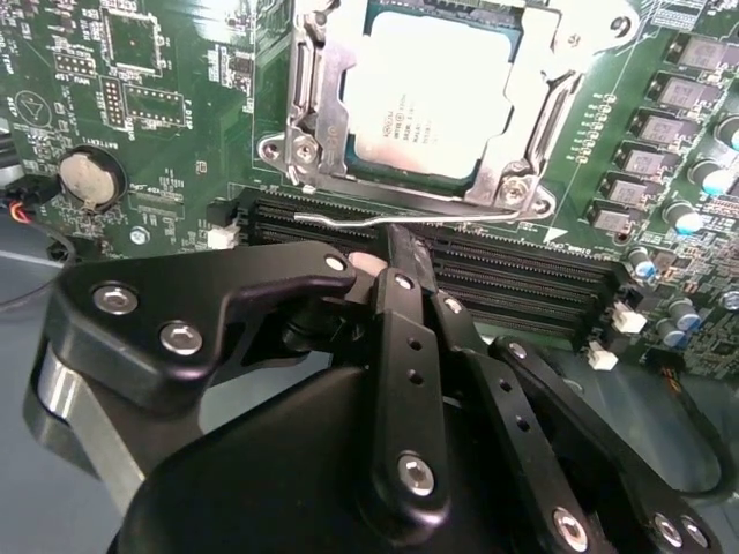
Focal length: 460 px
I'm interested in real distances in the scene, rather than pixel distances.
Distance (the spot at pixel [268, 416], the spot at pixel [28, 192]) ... 6.0 inches
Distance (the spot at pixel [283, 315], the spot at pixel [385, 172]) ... 2.7 inches
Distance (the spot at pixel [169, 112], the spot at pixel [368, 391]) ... 4.9 inches
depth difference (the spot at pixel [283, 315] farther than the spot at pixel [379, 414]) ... 1.4 inches
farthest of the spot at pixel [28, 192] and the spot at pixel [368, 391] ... the spot at pixel [28, 192]
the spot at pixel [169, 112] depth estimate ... 6.1 inches
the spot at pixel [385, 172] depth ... 6.0 inches
